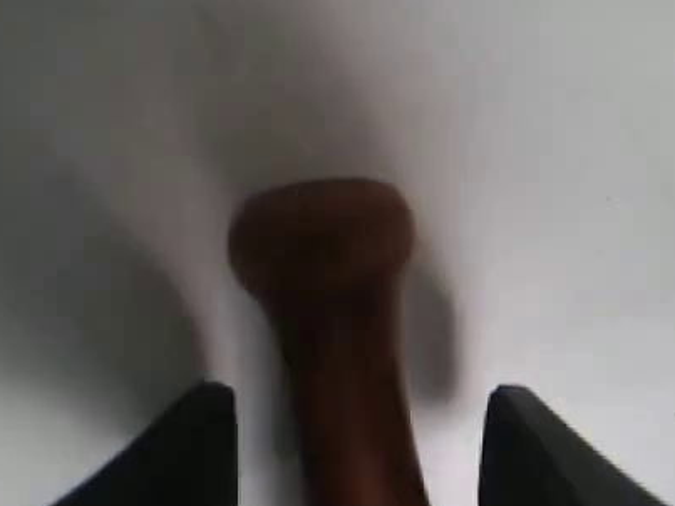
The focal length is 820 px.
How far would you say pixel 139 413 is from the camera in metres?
0.128

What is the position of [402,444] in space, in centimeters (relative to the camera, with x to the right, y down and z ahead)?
(0.9, 2.8, 12.0)

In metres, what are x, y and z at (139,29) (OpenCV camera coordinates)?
(-0.027, -0.031, 0.115)

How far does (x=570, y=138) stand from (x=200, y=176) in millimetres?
58

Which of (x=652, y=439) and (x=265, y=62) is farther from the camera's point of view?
(x=652, y=439)

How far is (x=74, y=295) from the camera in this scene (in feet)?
0.398

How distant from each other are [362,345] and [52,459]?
5.1 centimetres

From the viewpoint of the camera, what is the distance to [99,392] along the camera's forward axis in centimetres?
12.6

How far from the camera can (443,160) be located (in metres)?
0.128

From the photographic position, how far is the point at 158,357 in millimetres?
126

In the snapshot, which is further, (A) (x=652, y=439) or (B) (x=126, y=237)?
(A) (x=652, y=439)

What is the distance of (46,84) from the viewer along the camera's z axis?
11.4cm

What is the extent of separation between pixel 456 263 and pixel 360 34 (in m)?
0.039

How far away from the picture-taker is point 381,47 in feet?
0.399

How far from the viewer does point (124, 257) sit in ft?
0.399

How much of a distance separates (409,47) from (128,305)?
0.186ft

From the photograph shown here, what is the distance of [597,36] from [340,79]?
4.1cm

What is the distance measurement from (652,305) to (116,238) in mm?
89

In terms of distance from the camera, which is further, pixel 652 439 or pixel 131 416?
pixel 652 439

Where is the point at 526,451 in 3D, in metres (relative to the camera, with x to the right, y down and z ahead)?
(0.022, 0.023, 0.096)

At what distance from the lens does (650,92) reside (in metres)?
0.132
